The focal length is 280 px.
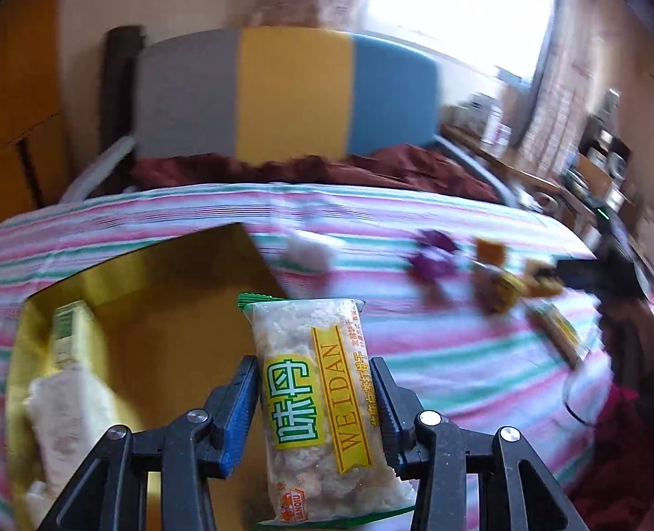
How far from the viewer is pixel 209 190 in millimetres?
419

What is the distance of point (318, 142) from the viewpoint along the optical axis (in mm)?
900

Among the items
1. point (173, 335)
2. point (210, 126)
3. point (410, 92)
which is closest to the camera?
point (173, 335)

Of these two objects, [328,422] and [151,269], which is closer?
[328,422]

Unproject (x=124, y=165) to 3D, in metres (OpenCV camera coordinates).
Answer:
(-0.673, -0.358, 0.721)

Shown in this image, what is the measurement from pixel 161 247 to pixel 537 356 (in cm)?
44.9

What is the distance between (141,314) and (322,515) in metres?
0.26

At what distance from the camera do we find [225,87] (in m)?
0.73

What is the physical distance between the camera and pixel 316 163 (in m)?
0.48

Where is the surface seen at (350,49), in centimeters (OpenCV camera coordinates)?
(9.1, -74.9, 75.1)

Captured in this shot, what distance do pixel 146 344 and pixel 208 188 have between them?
0.29m

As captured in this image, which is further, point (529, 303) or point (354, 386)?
point (529, 303)

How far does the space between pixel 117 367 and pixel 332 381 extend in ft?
0.71

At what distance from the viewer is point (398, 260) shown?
1.146ft

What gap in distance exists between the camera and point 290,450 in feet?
0.26

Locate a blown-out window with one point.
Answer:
(459, 20)

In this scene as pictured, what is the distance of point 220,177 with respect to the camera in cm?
50.1

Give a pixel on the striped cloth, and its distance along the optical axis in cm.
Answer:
(450, 353), 25.3 cm

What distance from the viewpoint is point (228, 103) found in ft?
2.50
